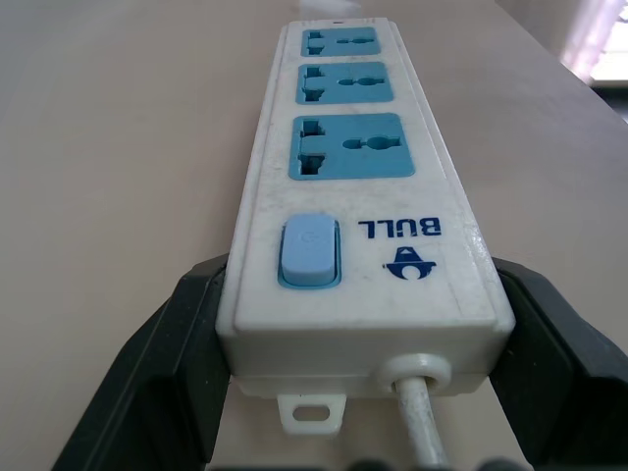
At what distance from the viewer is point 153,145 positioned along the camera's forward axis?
0.178 metres

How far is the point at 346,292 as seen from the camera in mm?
75

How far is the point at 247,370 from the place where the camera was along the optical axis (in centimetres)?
8.0

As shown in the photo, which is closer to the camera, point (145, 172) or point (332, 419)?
point (332, 419)

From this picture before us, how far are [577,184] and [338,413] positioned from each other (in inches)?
5.19

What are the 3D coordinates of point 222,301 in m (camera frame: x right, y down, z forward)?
(-0.018, 0.013, 0.076)

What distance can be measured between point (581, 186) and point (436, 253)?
10.6cm

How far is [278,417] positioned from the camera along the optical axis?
0.092m

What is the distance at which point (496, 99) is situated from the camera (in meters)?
0.199

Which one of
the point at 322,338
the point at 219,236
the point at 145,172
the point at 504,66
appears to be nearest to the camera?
the point at 322,338

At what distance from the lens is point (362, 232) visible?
8.6cm

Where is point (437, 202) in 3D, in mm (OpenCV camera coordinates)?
(30, -8, 94)

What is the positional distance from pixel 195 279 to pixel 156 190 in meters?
0.088

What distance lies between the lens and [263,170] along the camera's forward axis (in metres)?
0.105

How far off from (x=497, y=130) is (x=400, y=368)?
0.147 m

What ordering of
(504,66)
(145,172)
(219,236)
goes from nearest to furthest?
1. (219,236)
2. (145,172)
3. (504,66)

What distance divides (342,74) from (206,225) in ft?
0.251

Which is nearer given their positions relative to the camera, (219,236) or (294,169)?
(294,169)

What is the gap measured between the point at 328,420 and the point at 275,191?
0.181 ft

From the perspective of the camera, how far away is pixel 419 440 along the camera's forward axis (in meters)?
0.071

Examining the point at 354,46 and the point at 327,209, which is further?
the point at 354,46

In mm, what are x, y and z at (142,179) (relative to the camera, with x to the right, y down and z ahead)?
(-71, -24, 161)

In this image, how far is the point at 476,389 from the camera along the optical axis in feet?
0.276
